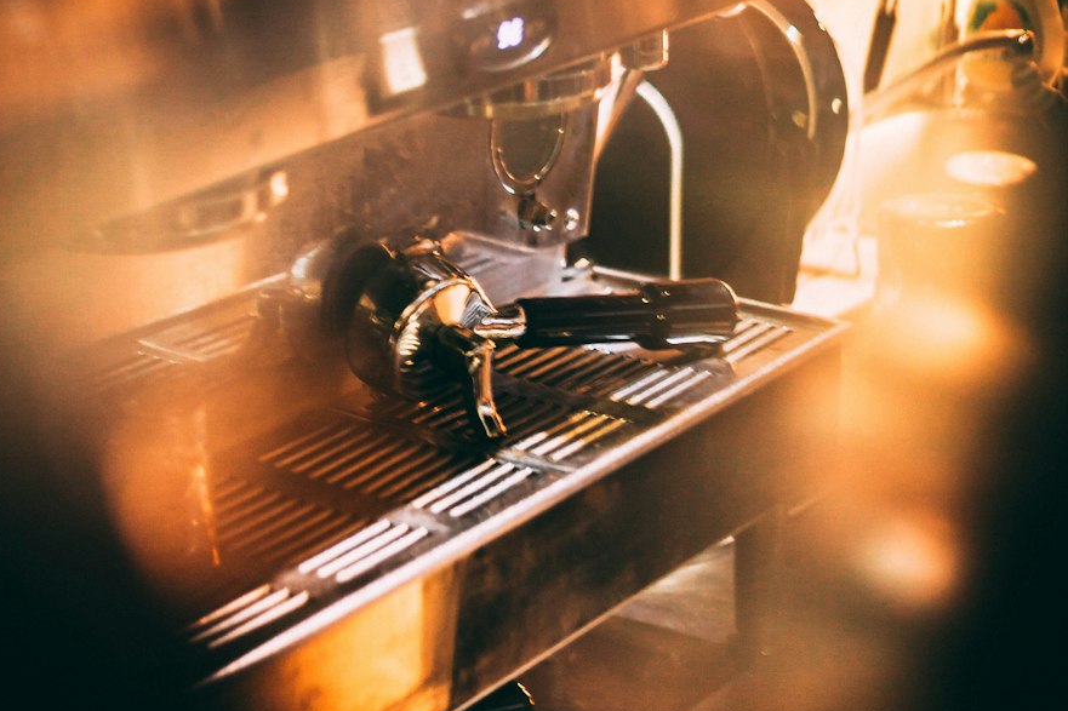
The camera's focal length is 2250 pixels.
Which one is farther, camera-wise: the spot at x=923, y=419 or the drip tray at pixel x=449, y=528? Answer in a sentence.
Given the spot at x=923, y=419 and the drip tray at pixel x=449, y=528, the farther one from the lens is the spot at x=923, y=419.

quick check: the black portafilter handle at pixel x=634, y=316 or the spot at x=725, y=231 closer to cam? Answer in a sentence.
Comparing how far the black portafilter handle at pixel x=634, y=316 and the spot at x=725, y=231 are from the camera, the nearer is the black portafilter handle at pixel x=634, y=316.

Compute the depth of the spot at x=155, y=483 in camera coordinates. Give it in cm. Answer in a sentence.
The camera is separated from the spot at x=155, y=483 by 112 cm.

Report the depth value at the spot at x=879, y=608. Give it in cm. Answer in a sentence.
From where the picture was taken, the spot at x=879, y=608 is about 144 cm away.

If you measured straight from the black portafilter handle at pixel x=634, y=316 to the spot at x=923, y=419 with a ruler, what would you get? Give it in cm. Answer in a sentence.
A string stretched from the black portafilter handle at pixel x=634, y=316 to the spot at x=923, y=419 would measure 50 cm.

